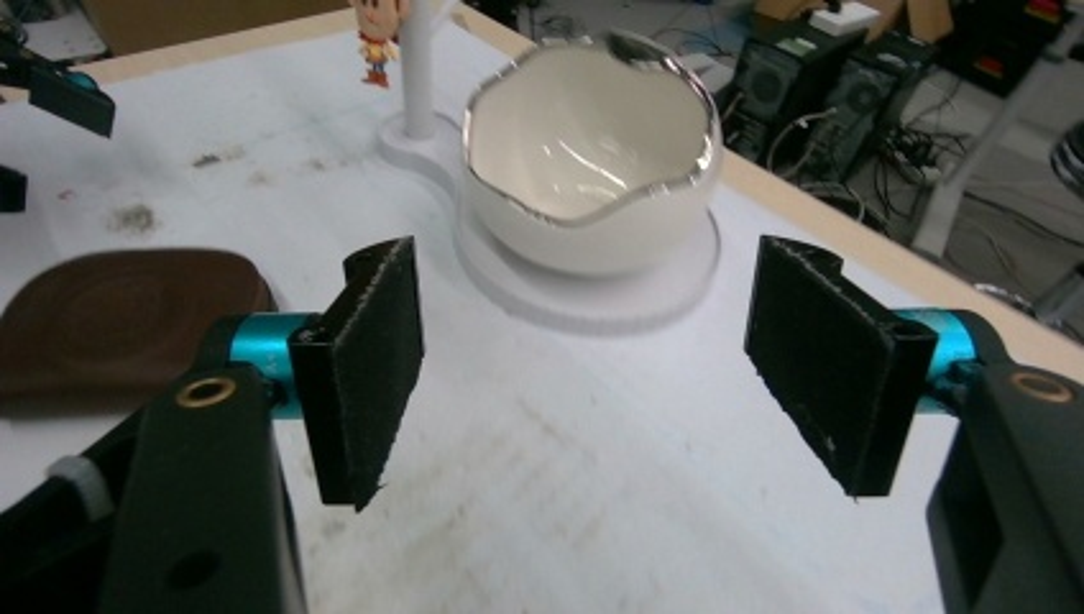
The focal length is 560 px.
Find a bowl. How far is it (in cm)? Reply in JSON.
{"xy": [589, 154], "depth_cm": 32.9}
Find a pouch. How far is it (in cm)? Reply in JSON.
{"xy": [121, 313], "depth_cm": 24.8}
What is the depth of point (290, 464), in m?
0.236
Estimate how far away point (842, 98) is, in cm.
150.7
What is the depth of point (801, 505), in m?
0.248
